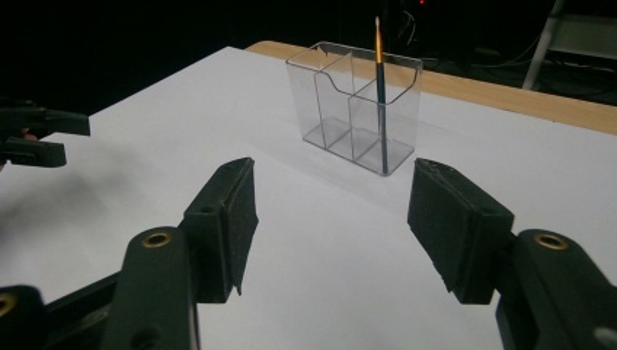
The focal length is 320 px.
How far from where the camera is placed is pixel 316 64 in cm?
35.8

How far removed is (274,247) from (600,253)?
256mm

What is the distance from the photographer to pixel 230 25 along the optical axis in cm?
113.2

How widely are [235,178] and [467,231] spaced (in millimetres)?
61

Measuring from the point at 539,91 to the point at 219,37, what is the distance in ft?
5.189

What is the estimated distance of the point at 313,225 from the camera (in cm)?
29.9

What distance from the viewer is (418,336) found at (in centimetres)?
21.5

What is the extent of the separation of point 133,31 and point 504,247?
108.2 centimetres

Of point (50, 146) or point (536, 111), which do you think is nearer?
point (50, 146)

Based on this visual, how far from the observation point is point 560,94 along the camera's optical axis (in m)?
1.571

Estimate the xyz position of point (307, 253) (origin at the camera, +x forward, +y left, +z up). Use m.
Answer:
(0.278, 0.000, -0.068)

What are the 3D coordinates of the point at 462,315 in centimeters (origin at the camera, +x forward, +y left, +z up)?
(22.0, -10.8, -9.9)

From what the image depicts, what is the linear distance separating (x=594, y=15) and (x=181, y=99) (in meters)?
1.572

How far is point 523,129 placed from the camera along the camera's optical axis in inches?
13.81

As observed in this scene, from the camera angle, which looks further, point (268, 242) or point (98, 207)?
point (98, 207)

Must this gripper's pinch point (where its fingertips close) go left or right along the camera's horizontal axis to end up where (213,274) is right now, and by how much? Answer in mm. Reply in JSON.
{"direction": "left", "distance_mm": 32}

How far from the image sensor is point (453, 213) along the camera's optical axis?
80 mm

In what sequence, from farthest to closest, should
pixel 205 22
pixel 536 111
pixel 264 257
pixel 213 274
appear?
pixel 205 22 → pixel 536 111 → pixel 264 257 → pixel 213 274

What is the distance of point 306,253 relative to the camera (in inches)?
10.94

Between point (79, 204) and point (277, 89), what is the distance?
31.3 cm

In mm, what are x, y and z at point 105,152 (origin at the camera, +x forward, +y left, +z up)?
(450, 290, 32)

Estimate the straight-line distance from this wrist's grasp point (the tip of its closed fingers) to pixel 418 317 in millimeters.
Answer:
162

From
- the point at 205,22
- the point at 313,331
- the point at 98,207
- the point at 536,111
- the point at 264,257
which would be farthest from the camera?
the point at 205,22

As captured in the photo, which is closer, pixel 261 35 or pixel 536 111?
pixel 536 111

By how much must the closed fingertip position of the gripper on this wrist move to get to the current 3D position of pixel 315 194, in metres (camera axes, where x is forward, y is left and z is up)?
(0.216, 0.002, -0.014)

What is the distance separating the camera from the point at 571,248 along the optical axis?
6.5 cm

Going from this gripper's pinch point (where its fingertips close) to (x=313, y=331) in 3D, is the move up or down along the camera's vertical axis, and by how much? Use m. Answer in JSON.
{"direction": "down", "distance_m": 0.107}
